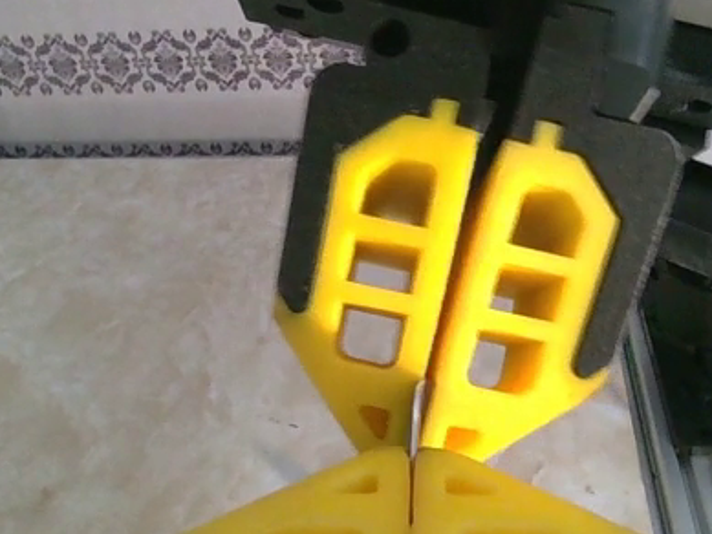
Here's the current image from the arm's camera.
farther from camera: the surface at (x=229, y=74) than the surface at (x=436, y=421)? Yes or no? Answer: yes
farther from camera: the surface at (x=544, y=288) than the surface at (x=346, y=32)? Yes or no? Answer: no
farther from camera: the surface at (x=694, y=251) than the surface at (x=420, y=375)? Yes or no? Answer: yes
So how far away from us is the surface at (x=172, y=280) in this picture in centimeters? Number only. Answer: 60.3
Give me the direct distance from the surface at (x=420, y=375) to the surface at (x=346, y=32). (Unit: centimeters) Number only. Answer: 6.5
